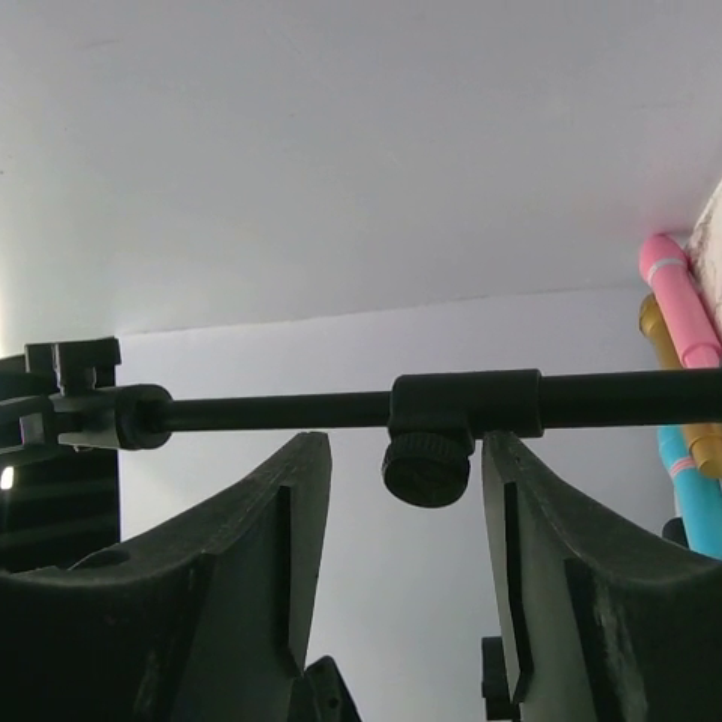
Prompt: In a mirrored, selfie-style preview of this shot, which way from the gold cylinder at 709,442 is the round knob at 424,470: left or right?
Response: right

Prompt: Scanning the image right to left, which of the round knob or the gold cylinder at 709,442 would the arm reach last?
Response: the round knob

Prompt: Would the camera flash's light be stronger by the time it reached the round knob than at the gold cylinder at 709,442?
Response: yes

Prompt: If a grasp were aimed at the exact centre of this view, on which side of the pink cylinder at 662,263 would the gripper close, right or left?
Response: left

